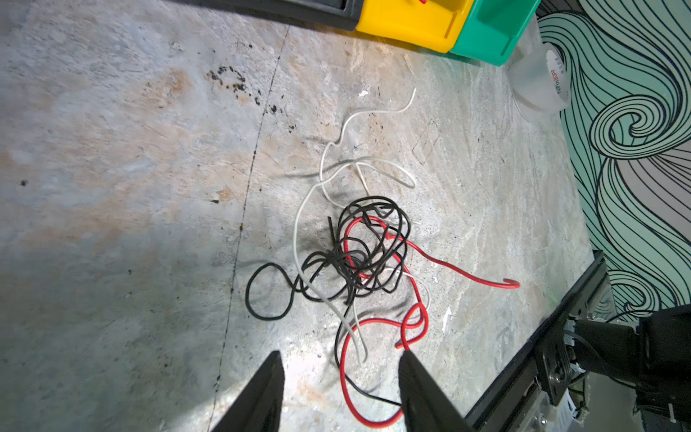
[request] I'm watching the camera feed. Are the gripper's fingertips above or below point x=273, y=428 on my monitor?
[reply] Above
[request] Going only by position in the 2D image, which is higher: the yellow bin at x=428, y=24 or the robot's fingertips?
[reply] The yellow bin at x=428, y=24
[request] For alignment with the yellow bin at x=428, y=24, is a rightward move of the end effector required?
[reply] Yes
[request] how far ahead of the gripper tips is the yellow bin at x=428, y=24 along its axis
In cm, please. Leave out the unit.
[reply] 19
